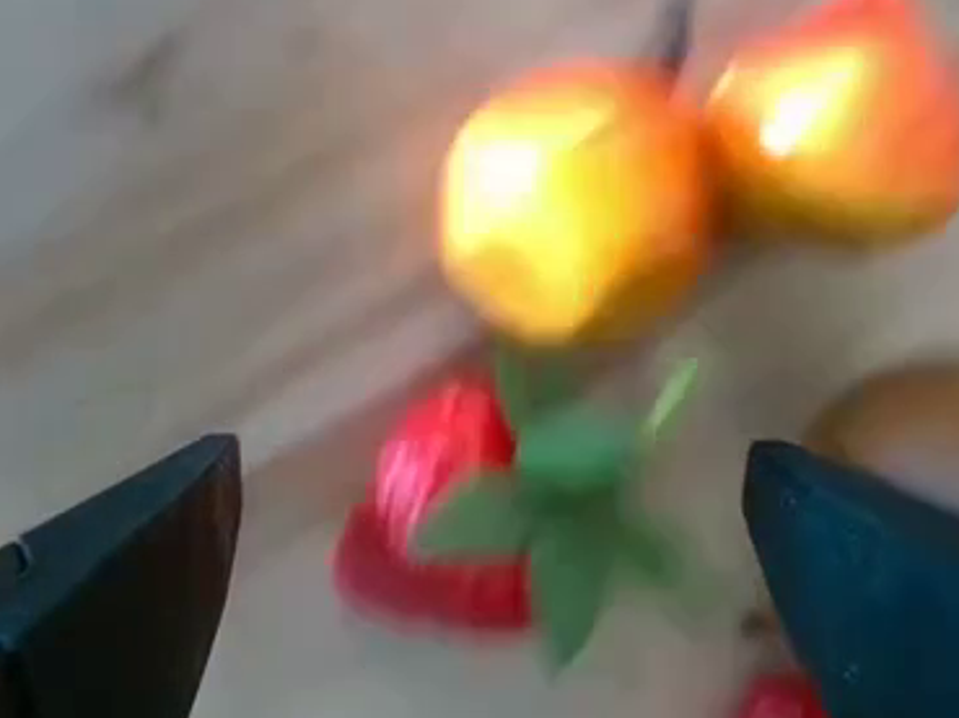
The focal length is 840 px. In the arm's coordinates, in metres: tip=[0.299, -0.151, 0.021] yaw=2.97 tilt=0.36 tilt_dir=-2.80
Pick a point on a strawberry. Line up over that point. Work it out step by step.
Strawberry: at (454, 524)
Where the gripper would land: (489, 479)
Gap right in the picture: about -0.009 m
Gap up in the picture: about 0.000 m
Picture right, in the arm's axes = (cos(yaw), sin(yaw)) = (cos(2.97), sin(2.97)) = (-0.985, 0.171)
Picture up, in the arm's axes = (-sin(yaw), cos(yaw)) = (-0.171, -0.985)
Move = gap right * picture right + gap up * picture up = -0.009 * (-0.985, 0.171) + 0.000 * (-0.171, -0.985) = (0.009, -0.002) m
Goal = tip + move = (0.299, -0.151) + (0.009, -0.002) = (0.308, -0.153) m
Length of the move = sqrt(0.009^2 + (-0.002)^2) = 0.009 m
Lined up to begin with (within 0.02 m)? 0.009 < 0.02, so yes
